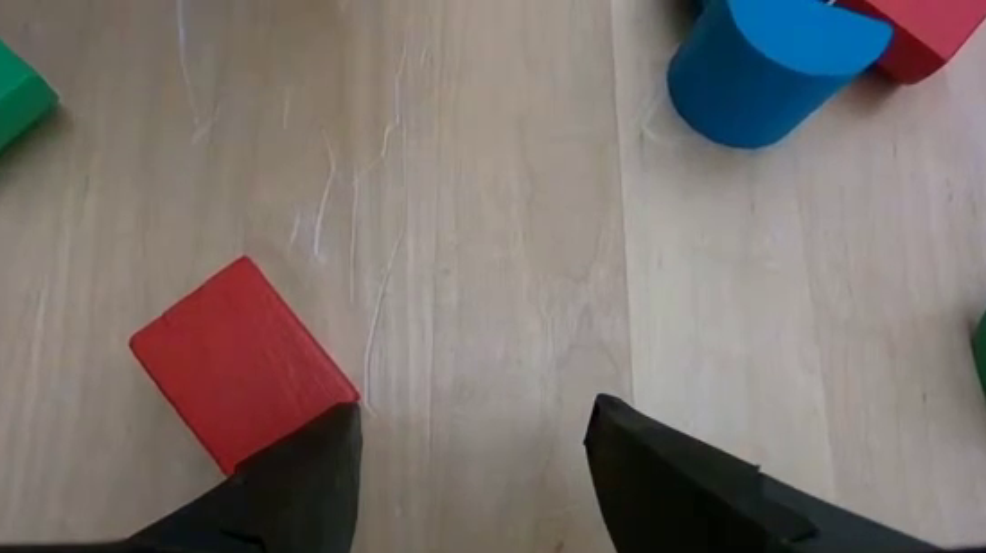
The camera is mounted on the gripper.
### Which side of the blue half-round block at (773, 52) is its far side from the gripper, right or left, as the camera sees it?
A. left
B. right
B.

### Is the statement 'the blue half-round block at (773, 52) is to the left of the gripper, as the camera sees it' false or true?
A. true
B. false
B.

